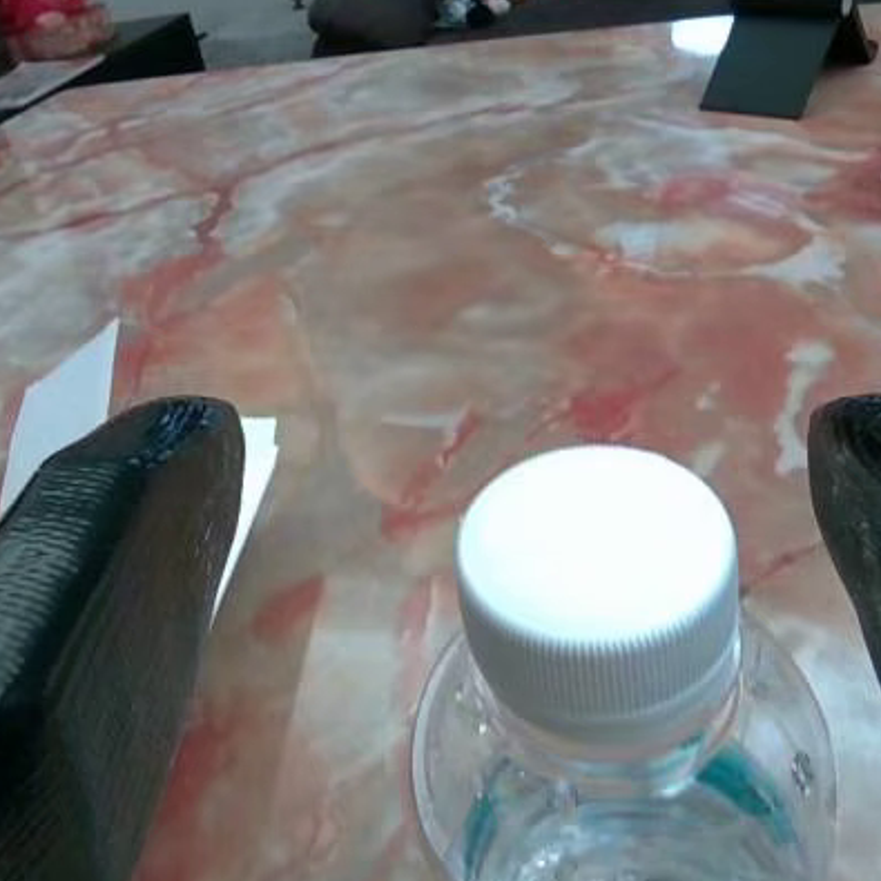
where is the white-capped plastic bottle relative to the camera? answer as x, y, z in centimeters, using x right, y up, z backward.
1.6, -3.9, -9.1

